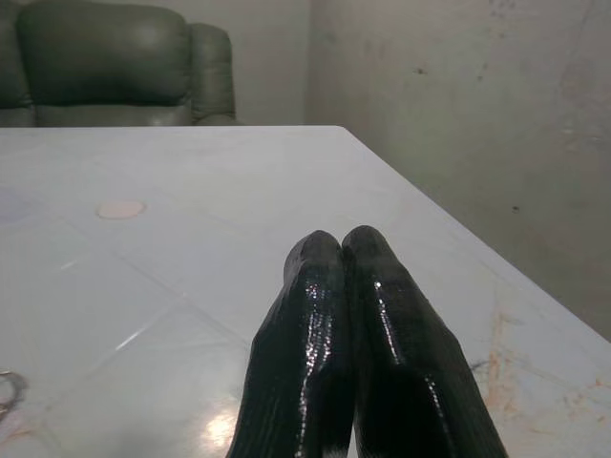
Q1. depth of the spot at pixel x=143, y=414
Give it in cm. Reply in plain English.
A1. Roughly 20.3 centimetres.

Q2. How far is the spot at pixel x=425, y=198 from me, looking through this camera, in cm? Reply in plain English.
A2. Somewhere near 49.2 centimetres.

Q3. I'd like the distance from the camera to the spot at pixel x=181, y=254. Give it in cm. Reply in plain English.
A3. Around 34.8 centimetres.

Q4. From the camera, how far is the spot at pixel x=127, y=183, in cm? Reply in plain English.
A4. Somewhere near 49.3 centimetres.

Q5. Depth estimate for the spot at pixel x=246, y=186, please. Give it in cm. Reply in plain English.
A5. Maybe 50.6 centimetres.

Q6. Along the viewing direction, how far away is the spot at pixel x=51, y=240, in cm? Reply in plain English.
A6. Roughly 35.9 centimetres from the viewpoint.

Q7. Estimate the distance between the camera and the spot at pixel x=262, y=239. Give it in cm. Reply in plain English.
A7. Its depth is about 38.0 centimetres.

